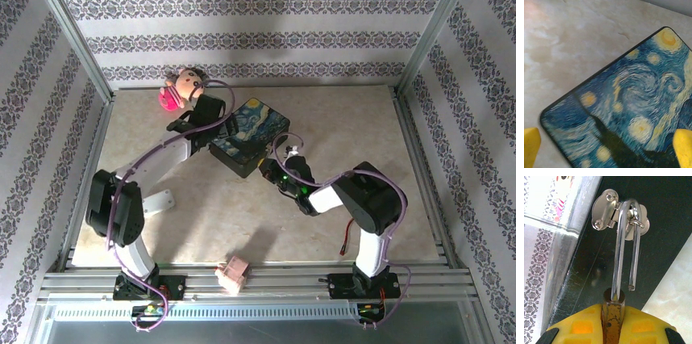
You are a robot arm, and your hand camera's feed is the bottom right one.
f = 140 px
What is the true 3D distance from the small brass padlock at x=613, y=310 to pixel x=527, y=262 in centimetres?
68.9 cm

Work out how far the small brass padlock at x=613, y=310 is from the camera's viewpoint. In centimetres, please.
7.3 cm

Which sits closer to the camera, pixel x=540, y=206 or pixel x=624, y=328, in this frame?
pixel x=624, y=328

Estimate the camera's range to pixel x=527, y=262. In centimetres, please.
64.4 cm

